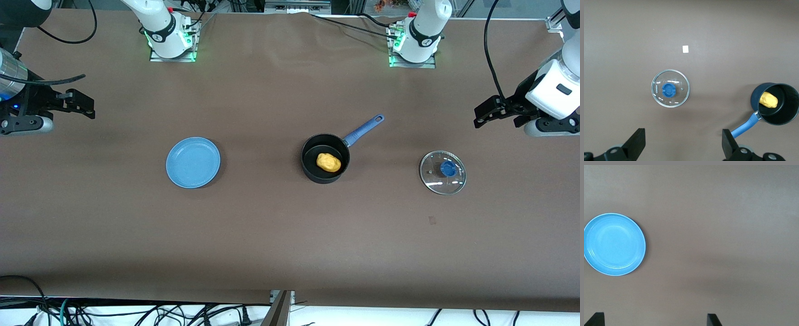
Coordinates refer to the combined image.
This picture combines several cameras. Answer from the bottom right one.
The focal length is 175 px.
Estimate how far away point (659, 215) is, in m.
0.545
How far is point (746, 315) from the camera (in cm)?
63.0
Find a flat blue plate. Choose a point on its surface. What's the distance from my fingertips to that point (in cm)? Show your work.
Where the fingertips would meet: at (657, 316), depth ≈ 16.4 cm
Flat blue plate: at (613, 244), depth ≈ 55.3 cm
Ahead = object depth − fingertip depth = 55.3 − 16.4 = 38.9 cm
Right of the fingertips ≈ -16.4 cm
Down from the fingertips ≈ -8.8 cm
Total distance = √(ahead² + right² + down²) = √(38.9² + (-16.4)² + (-8.8)²) = 43.1 cm
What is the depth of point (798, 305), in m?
0.623
